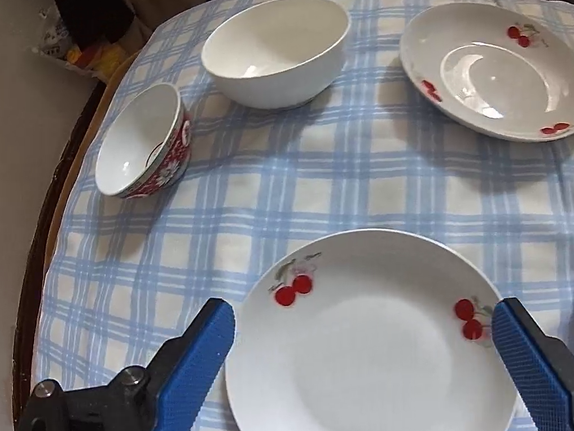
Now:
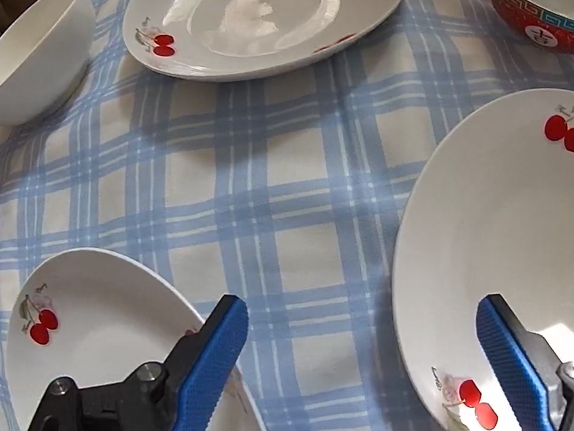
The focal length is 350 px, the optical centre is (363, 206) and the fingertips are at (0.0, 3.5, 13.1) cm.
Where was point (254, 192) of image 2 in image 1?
[510, 215]
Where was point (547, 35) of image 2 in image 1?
out of view
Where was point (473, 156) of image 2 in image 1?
out of view
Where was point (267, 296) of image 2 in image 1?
[511, 283]
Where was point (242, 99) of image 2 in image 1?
[496, 151]
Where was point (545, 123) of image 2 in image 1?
out of view
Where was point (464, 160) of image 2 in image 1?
out of view
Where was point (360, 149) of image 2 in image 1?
[569, 200]
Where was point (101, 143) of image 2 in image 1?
[372, 151]
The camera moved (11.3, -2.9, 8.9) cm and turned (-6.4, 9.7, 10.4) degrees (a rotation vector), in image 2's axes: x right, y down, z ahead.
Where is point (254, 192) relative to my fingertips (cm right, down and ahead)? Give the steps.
In image 1: (510, 215)
Lens distortion: too large to triangulate
Depth by eye ≈ 16.0 cm
Right of the camera ≈ -5.2 cm
Down from the camera ≈ -0.7 cm
From the fingertips = (right, down, depth) − fingertips = (-5.2, -0.7, 16.0) − (0.0, 3.5, 13.1) = (-5.2, -4.2, 2.9) cm
If I closed now, would that point be between the fingertips? no
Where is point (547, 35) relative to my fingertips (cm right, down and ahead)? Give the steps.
In image 1: out of view, so can't triangulate
Depth by eye ≈ 15.6 cm
Right of the camera ≈ 10.1 cm
Down from the camera ≈ -9.4 cm
From the fingertips = (right, down, depth) − fingertips = (10.1, -9.4, 15.6) − (0.0, 3.5, 13.1) = (10.1, -12.9, 2.5) cm
If I closed now, would that point be between the fingertips? no
